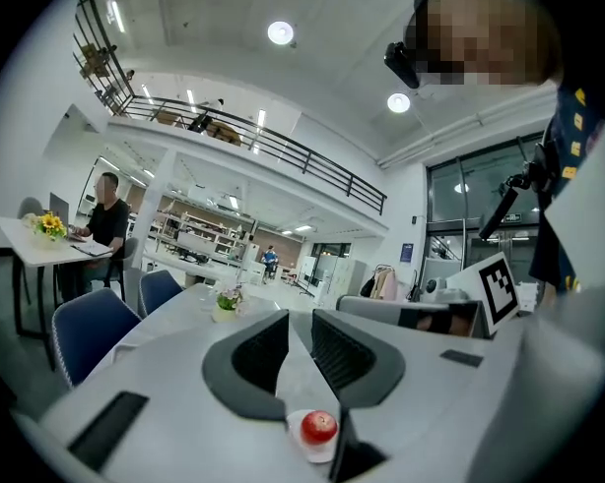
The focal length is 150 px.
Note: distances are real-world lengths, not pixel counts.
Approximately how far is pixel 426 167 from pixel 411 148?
0.64m

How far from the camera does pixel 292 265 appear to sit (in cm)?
458.6

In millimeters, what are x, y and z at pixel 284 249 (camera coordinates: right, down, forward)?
(-560, 243, 4538)

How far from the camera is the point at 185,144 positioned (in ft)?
5.41

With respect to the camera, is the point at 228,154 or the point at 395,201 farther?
the point at 395,201

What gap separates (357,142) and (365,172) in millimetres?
746

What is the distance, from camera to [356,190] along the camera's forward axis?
9.095 feet

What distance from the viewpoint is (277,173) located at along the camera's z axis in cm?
213.0

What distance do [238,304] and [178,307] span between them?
11.36 inches

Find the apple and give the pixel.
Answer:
[319, 425]

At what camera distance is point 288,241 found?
15.067 ft

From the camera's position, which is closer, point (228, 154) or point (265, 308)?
point (265, 308)

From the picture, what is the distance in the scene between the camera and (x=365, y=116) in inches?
90.67

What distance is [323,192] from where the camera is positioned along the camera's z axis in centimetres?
236.2

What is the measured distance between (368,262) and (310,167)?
7.567 ft

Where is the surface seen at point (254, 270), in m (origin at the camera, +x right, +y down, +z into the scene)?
(-1.232, 0.739, 3.698)

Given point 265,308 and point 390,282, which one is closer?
point 265,308

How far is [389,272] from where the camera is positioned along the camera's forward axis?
2403mm
